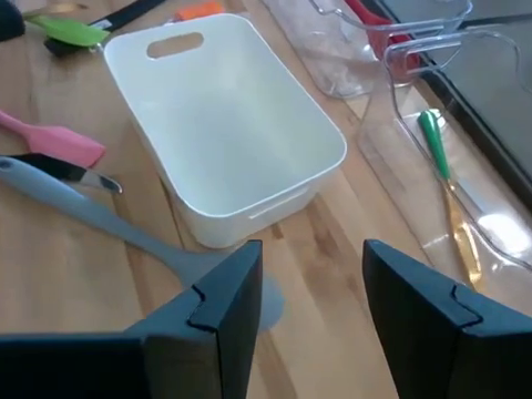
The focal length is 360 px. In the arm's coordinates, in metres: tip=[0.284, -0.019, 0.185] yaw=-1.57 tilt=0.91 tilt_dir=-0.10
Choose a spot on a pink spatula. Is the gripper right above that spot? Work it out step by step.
Pink spatula: at (60, 143)
Where the gripper would land: (267, 354)
Gap right in the image ≈ -0.197 m
Gap up in the image ≈ 0.172 m
Image right, in the arm's axes = (cos(yaw), sin(yaw)) = (cos(-1.57), sin(-1.57)) = (0.001, -1.000)
Image up, in the arm's axes = (-sin(yaw), cos(yaw)) = (1.000, 0.001)
Move = gap right * image right + gap up * image up = -0.197 * (0.001, -1.000) + 0.172 * (1.000, 0.001) = (0.172, 0.197) m
Goal = tip + move = (0.284, -0.019) + (0.172, 0.197) = (0.456, 0.178) m
Length of the move = sqrt(0.172^2 + 0.197^2) = 0.262 m
Lined up (within 0.02 m)? 0.262 >= 0.02, so no
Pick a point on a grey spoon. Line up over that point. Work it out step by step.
Grey spoon: at (191, 265)
Where the gripper would land: (267, 354)
Gap right in the image ≈ -0.066 m
Gap up in the image ≈ 0.067 m
Image right, in the arm's axes = (cos(yaw), sin(yaw)) = (cos(-1.57), sin(-1.57)) = (0.001, -1.000)
Image up, in the arm's axes = (-sin(yaw), cos(yaw)) = (1.000, 0.001)
Move = gap right * image right + gap up * image up = -0.066 * (0.001, -1.000) + 0.067 * (1.000, 0.001) = (0.067, 0.066) m
Goal = tip + move = (0.284, -0.019) + (0.067, 0.066) = (0.351, 0.047) m
Length of the move = sqrt(0.067^2 + 0.066^2) = 0.094 m
Lined up before the move (within 0.02 m)? 0.094 >= 0.02, so no
